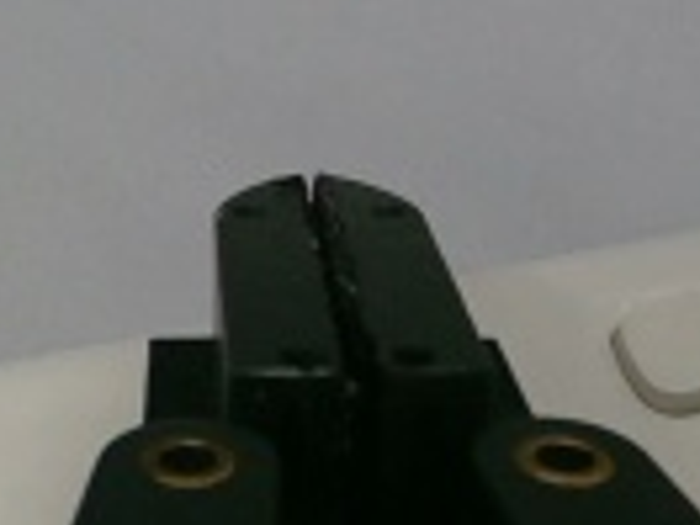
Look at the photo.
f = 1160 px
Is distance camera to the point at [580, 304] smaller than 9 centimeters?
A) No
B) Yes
A) No
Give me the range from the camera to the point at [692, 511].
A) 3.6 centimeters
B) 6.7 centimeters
B) 6.7 centimeters
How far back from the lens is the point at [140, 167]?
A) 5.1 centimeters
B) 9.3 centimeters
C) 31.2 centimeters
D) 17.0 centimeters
D) 17.0 centimeters
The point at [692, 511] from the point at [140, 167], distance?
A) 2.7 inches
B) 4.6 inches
B) 4.6 inches
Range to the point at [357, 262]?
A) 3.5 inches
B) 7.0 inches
A) 3.5 inches
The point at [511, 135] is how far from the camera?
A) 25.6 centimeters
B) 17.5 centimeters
B) 17.5 centimeters
